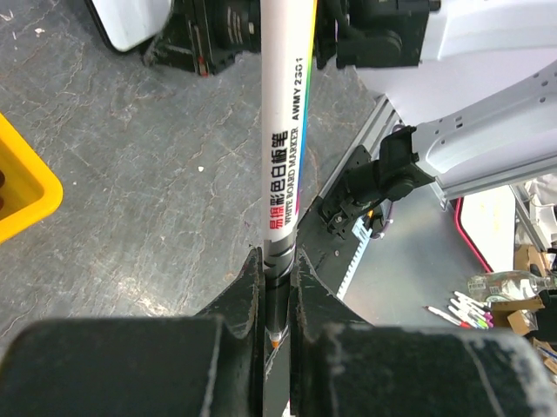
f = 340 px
Q1. Looking at this photo, is pixel <238, 294> farther from the camera than pixel <413, 321>? Write 1 for yes and 0 for no.
A1. 0

Q2. Looking at this photo, is pixel <503, 221> farther from the camera than pixel <57, 66>? Write 1 for yes and 0 for no.
A2. 1

Q3. Determine the distance from pixel <506, 48> to pixel <238, 294>. Roughly is fine.
A3. Roughly 33 centimeters.

Q4. What depth does the camera see pixel <144, 261> at? Roughly is fine.
A4. Roughly 34 centimeters.

Q5. Give the depth of pixel <334, 53> relative to the camera. Roughly is fine.
A5. Roughly 32 centimeters.

Q6. Not the pixel distance, the real one: how far is pixel <57, 66> from pixel <413, 321>? Roughly is fine.
A6. Roughly 65 centimeters.

Q7. what depth is pixel <506, 48> at
Roughly is fine.
A7. Roughly 30 centimeters.

